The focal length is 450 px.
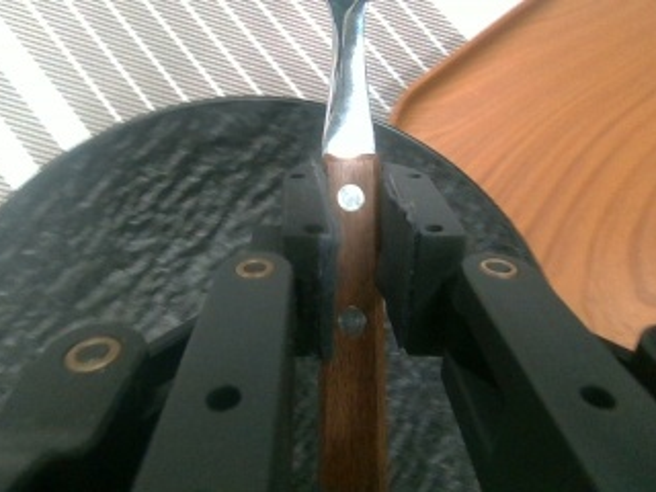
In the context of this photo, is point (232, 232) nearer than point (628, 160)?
Yes

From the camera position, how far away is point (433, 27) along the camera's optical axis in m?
0.194

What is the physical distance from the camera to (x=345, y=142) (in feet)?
0.341

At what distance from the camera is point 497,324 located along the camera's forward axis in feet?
0.216

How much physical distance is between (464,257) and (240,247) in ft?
0.288

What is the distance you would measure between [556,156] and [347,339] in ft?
0.456

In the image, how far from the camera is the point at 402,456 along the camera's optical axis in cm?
14.8

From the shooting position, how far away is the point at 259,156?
0.154 meters

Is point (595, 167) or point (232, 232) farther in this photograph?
point (595, 167)

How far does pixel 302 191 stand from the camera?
96 mm

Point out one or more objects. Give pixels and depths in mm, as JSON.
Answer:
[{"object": "rough black slate plate", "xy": [124, 236], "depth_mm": 146}, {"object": "wooden-handled utensil", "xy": [353, 339], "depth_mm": 98}]

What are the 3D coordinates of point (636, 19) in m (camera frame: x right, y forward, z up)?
(0.140, 0.203, 0.103)

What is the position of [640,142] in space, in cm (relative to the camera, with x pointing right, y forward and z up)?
(13.4, 19.2, 4.5)

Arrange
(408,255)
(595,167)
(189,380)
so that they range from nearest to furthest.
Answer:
(189,380) < (408,255) < (595,167)

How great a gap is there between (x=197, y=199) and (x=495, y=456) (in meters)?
0.119

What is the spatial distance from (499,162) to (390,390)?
101 mm

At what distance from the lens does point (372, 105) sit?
18.3cm

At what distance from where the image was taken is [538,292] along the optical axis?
7.3 cm
